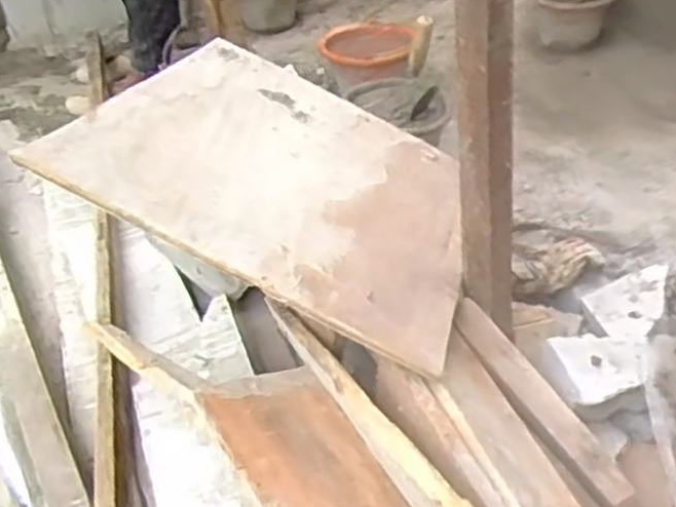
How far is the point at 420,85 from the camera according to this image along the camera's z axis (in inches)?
71.96

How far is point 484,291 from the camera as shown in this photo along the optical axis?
1.079m

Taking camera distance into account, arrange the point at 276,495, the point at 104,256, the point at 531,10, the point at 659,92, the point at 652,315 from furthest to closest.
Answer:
the point at 531,10, the point at 659,92, the point at 104,256, the point at 652,315, the point at 276,495

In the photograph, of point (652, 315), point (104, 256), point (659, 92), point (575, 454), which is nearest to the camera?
point (575, 454)

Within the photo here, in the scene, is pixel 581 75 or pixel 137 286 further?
pixel 581 75

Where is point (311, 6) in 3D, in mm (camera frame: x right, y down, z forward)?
(-89, -841, 2788)

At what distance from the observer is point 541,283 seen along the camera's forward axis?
55.22 inches

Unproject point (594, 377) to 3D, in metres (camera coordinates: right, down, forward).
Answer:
(0.340, 0.164, 1.077)

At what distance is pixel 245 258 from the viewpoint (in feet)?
2.944

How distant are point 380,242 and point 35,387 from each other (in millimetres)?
594

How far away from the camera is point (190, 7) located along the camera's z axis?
2501 mm

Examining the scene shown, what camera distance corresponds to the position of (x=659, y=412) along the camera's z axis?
3.426 feet

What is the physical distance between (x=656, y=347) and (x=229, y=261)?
608mm

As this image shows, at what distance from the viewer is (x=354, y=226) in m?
1.081

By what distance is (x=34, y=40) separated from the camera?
8.294 ft

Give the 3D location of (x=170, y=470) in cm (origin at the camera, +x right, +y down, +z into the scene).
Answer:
(-21.7, 28.1, 106.7)

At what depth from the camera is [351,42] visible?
213.5 centimetres

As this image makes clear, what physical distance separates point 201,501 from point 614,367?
0.568 m

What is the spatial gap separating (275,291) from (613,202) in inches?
41.86

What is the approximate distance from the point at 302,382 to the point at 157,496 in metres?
0.231

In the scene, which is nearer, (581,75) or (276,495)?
(276,495)

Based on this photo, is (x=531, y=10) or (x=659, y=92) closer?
(x=659, y=92)

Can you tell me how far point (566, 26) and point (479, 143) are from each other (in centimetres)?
161.7
